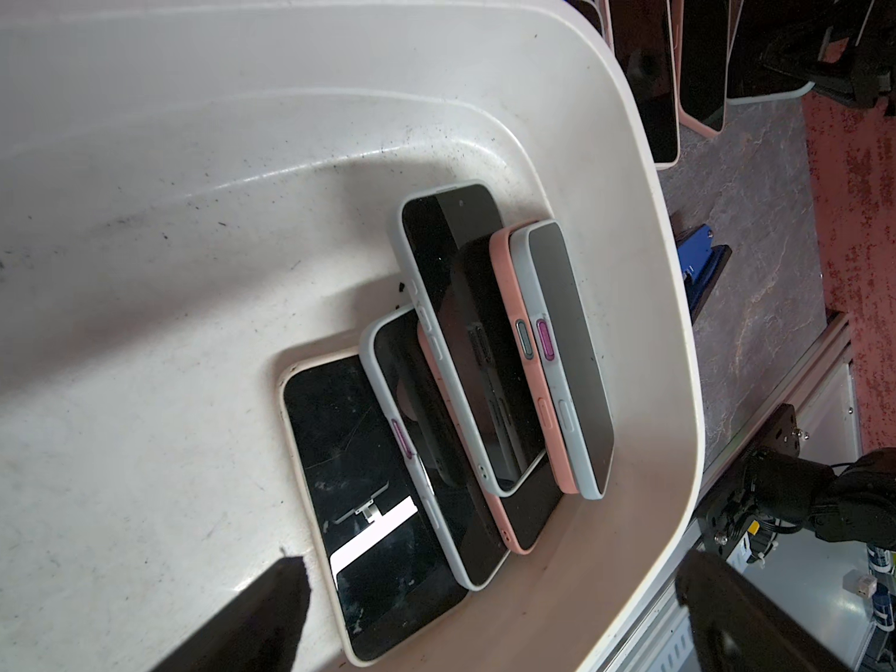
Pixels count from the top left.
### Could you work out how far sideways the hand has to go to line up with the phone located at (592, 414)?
Right: 0.062 m

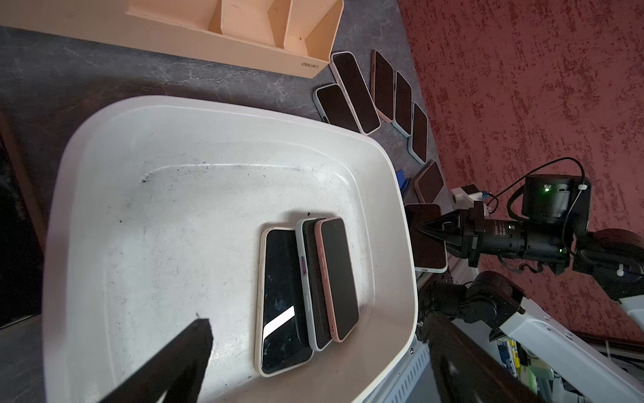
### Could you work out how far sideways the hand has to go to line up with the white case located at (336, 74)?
Right: 0.031 m

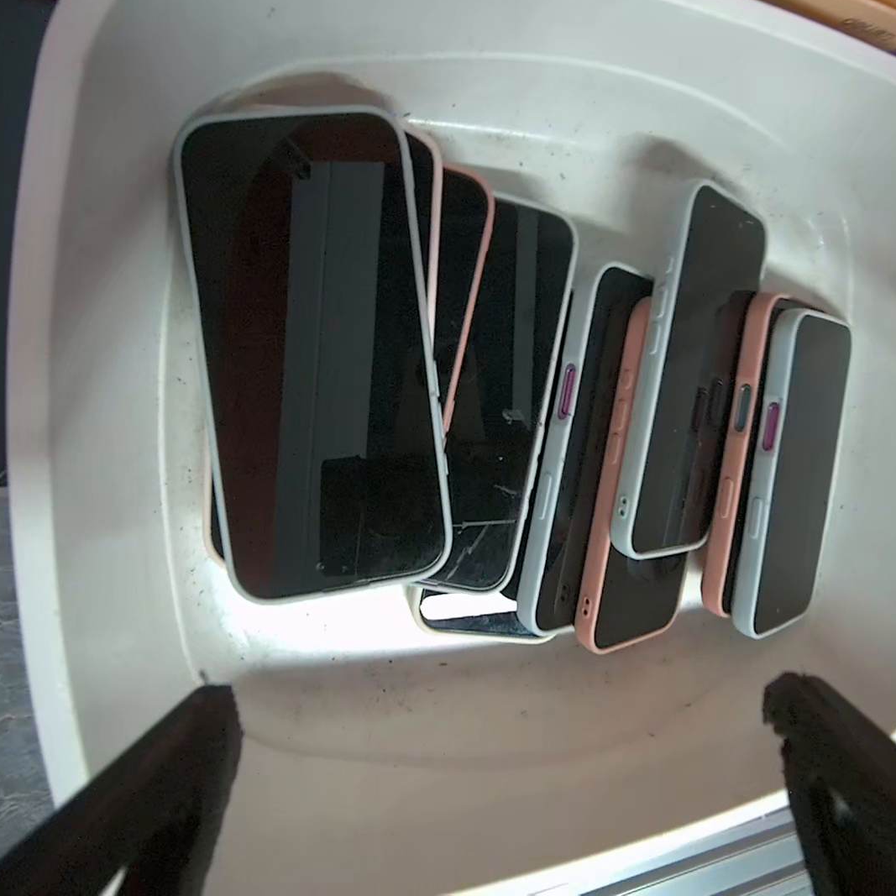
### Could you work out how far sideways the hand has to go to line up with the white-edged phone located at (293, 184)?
Left: 0.071 m

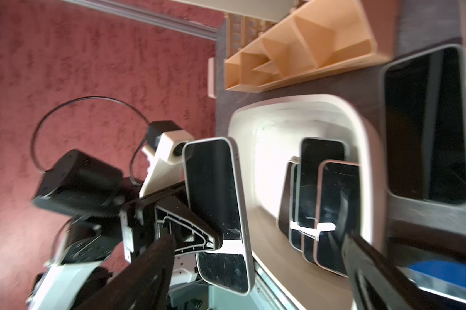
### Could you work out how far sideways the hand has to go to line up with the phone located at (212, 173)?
Left: 0.048 m

